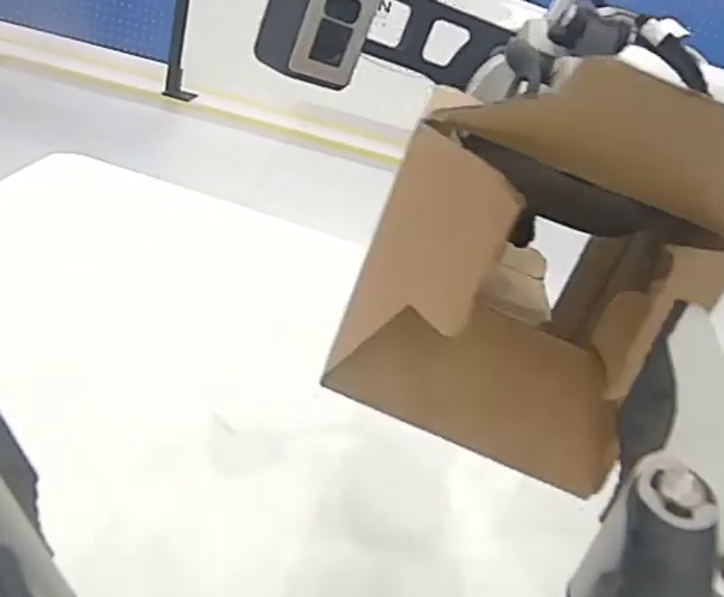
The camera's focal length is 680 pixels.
Work out whether the spot at pixel x=647, y=568 or the spot at pixel x=504, y=130 is the more distant one.

The spot at pixel x=504, y=130.

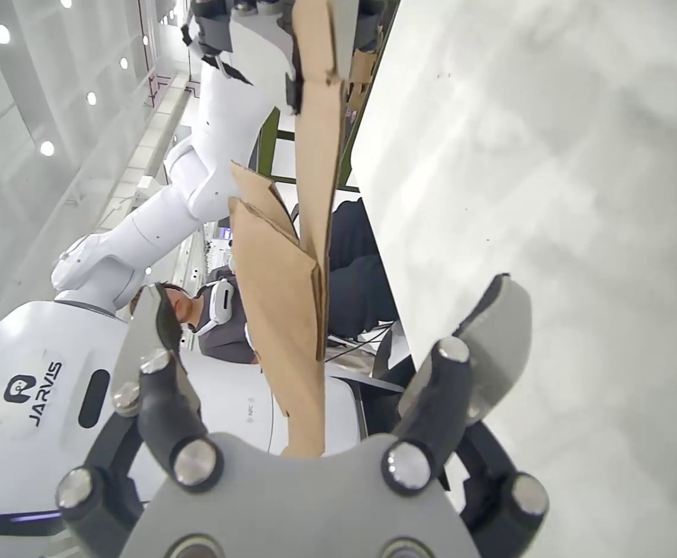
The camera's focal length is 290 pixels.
Work out whether the spot at pixel x=119, y=401 or the spot at pixel x=452, y=141 is the more distant one.

The spot at pixel x=452, y=141.

